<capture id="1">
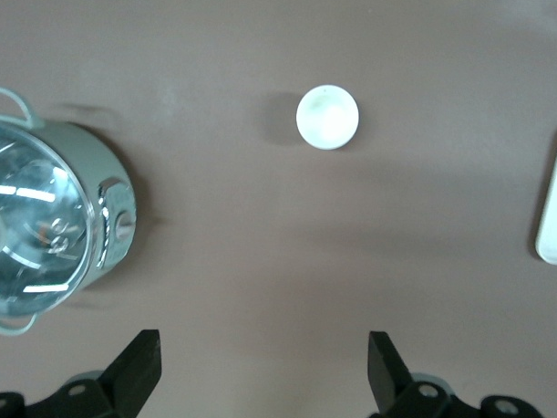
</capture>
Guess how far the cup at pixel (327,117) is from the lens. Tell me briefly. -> Roughly 46.3 cm from the viewpoint.
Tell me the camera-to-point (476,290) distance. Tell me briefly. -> Depth: 56.8 cm.
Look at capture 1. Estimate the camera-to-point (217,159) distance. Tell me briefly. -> The camera is 53.7 cm from point (217,159).
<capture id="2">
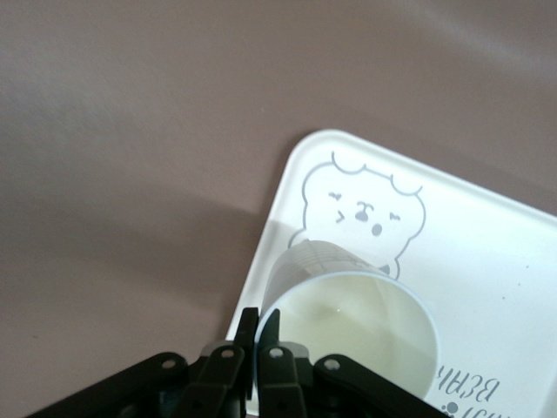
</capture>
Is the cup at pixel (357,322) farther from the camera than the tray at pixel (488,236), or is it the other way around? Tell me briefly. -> The tray, by depth.
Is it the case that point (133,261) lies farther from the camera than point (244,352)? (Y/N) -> Y
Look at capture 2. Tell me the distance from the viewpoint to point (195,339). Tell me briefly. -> I'd say 25.4 cm.
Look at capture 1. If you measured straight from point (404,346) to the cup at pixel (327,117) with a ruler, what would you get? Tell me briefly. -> About 40.5 cm, straight-line.
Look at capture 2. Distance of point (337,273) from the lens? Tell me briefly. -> Roughly 12.8 cm from the viewpoint.
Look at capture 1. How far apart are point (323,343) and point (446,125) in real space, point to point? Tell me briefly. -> Roughly 39.9 cm.
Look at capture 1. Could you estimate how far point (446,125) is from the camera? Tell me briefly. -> Depth: 52.1 cm.
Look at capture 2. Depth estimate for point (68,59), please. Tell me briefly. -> 22.2 cm.
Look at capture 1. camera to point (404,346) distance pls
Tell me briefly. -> The camera is 59.0 cm from point (404,346).
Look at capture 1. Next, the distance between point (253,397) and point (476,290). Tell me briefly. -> 42.3 cm
